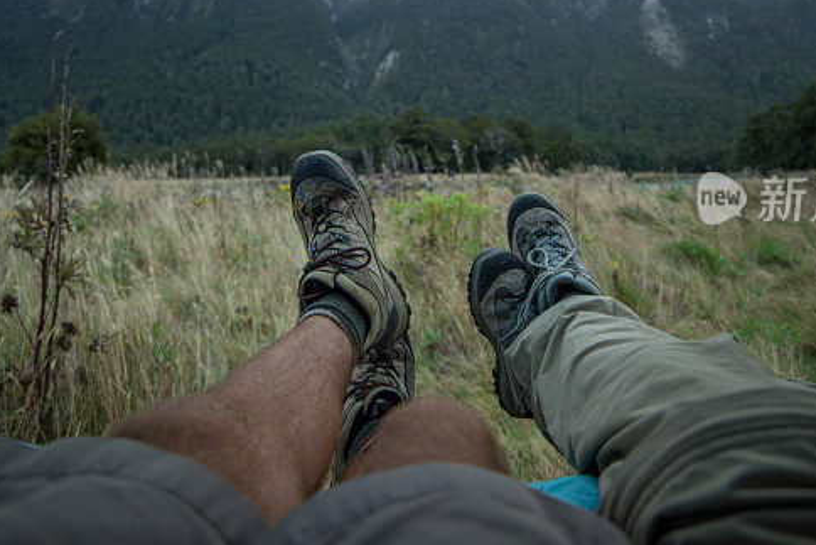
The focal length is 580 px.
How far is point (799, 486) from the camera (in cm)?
30.8
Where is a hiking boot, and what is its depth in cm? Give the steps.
Position in the image: (344, 255)
Opposite edges: (309, 152), (376, 350)
Span in pixels = √((376 − 309)² + (350 − 152)²) = 209 px
Physical span ≈ 27.0 cm
Distance from the camera = focal length × physical span ÷ span in pixels = 580 × 27.0 ÷ 209 = 74.9 cm
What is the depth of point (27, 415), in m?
0.580
